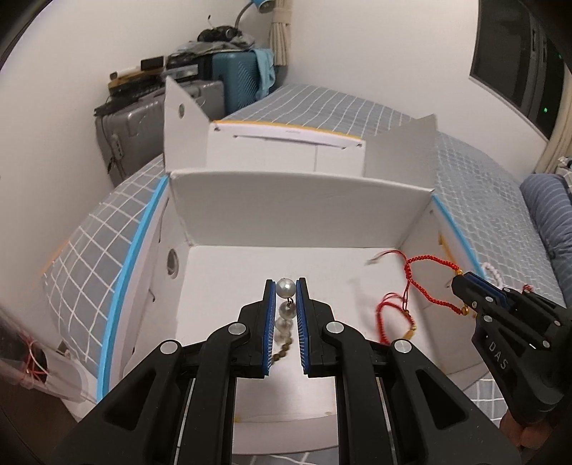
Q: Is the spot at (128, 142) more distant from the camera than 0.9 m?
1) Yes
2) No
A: 2
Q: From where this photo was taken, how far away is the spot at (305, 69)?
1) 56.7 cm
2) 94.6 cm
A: 2
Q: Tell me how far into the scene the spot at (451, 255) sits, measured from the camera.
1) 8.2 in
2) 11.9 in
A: 1
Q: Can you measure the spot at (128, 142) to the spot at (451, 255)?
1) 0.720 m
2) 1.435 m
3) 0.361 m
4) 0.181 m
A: 1
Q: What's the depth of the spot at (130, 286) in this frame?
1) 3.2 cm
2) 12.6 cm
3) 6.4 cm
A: 2
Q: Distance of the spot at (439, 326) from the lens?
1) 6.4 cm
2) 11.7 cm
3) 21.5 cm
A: 3
